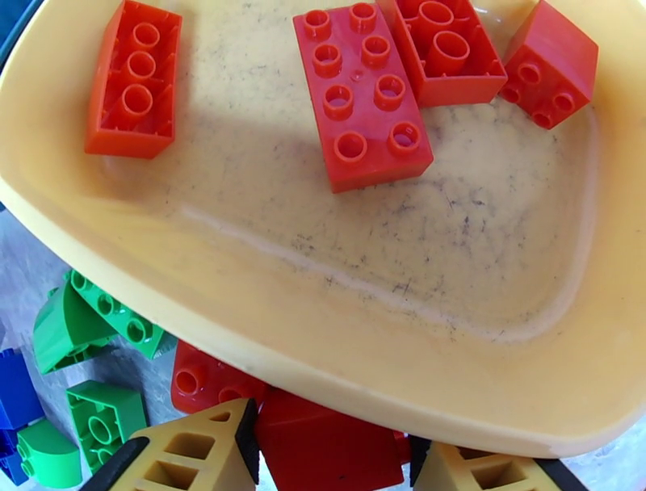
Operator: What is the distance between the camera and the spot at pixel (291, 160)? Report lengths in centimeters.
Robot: Around 11.5cm.
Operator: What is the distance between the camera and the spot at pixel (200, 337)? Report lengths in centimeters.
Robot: Around 4.9cm.
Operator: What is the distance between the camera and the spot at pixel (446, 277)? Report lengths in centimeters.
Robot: Around 11.2cm.
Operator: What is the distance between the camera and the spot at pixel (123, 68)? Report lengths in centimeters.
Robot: Around 9.1cm.
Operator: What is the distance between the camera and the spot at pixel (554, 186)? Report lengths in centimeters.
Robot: Around 11.1cm.
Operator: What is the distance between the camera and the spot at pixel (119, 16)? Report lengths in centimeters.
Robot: Around 8.4cm.
